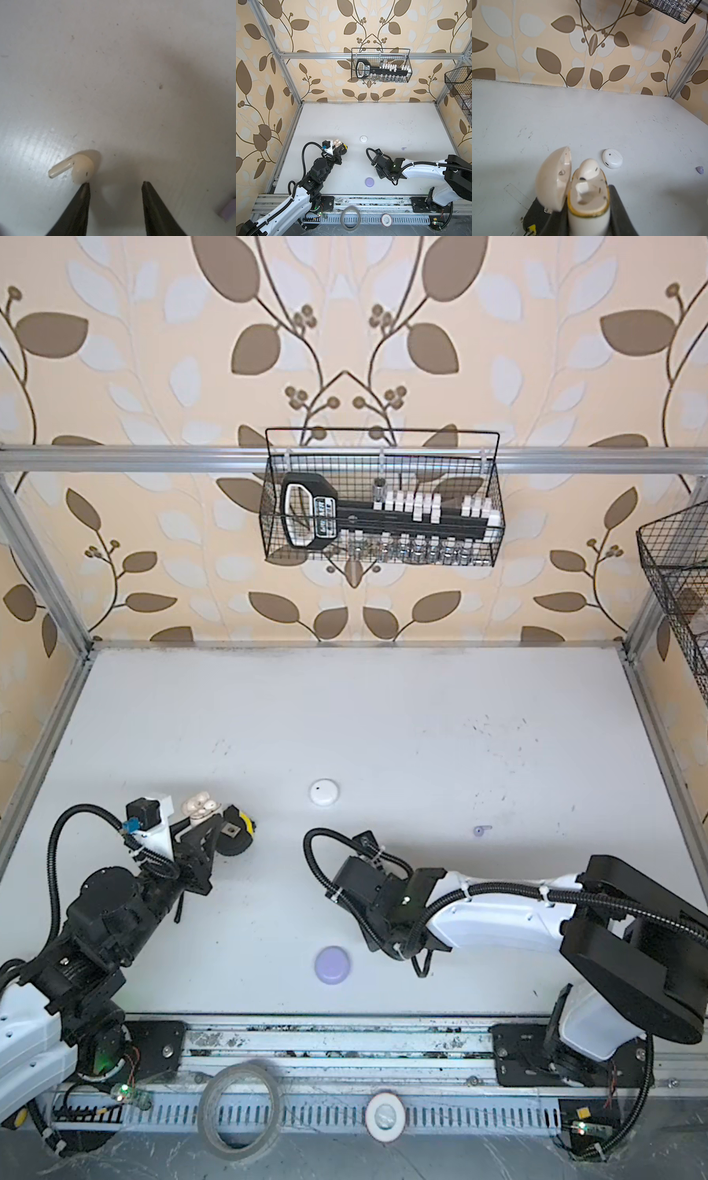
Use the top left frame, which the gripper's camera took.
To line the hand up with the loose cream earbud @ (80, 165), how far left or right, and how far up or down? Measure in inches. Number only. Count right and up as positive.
-1.0, 0.6
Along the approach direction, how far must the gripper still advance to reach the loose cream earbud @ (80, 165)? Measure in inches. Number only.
0.3
